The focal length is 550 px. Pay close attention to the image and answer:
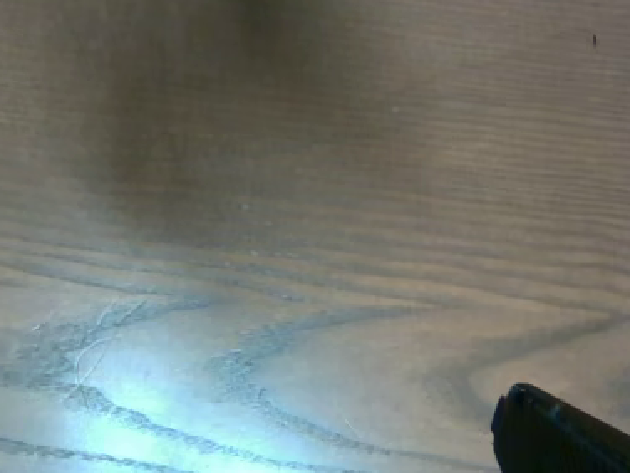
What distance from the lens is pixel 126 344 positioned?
25.0cm

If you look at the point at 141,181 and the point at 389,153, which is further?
the point at 389,153

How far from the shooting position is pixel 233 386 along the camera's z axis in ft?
0.861

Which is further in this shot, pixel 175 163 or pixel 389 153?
pixel 389 153

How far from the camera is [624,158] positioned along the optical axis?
1.014ft

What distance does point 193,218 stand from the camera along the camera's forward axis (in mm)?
257

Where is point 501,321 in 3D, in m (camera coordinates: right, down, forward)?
(0.094, 0.043, 0.294)

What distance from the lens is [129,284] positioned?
0.251 m

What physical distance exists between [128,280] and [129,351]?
0.033 meters

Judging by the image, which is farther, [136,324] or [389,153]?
[389,153]

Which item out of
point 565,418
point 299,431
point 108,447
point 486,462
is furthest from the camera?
point 486,462

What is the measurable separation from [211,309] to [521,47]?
20.9cm

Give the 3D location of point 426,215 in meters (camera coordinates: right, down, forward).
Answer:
(0.055, -0.011, 0.284)

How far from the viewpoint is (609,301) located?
308 millimetres

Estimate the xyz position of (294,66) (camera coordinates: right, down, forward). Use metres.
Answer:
(-0.011, -0.084, 0.268)

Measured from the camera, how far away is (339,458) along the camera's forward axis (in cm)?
27.5

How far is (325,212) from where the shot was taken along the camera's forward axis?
0.893 feet

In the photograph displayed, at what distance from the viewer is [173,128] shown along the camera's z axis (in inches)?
10.02

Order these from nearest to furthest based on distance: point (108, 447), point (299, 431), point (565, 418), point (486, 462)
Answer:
point (565, 418) < point (108, 447) < point (299, 431) < point (486, 462)

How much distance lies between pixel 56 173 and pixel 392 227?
166mm

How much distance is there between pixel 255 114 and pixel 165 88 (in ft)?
0.150

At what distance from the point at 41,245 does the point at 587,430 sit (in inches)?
9.09

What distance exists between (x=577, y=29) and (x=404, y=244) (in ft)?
0.485
